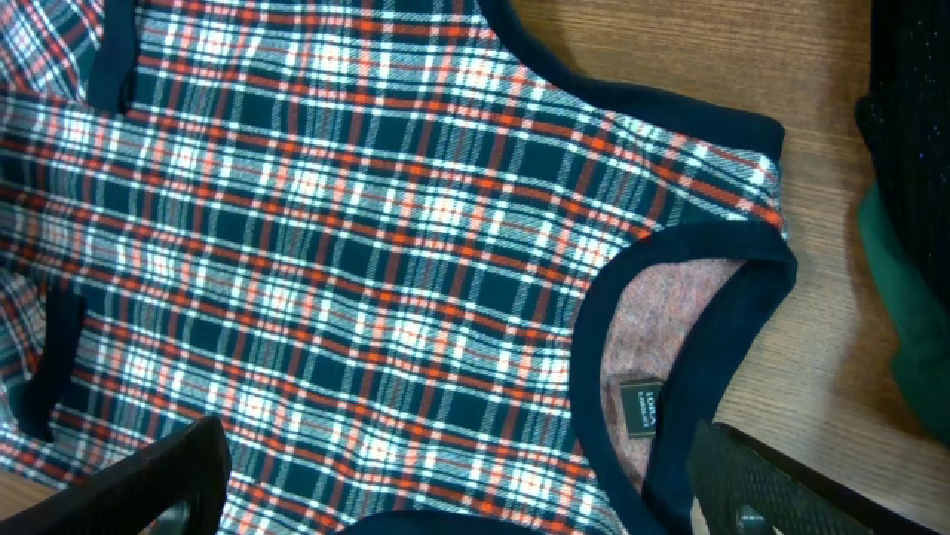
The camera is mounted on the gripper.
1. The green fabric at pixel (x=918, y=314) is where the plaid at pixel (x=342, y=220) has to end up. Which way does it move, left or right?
right
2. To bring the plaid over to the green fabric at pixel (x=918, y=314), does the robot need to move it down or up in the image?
down
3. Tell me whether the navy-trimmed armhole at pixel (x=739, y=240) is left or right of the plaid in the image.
right
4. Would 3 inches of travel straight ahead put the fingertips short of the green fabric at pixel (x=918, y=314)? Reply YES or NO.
YES
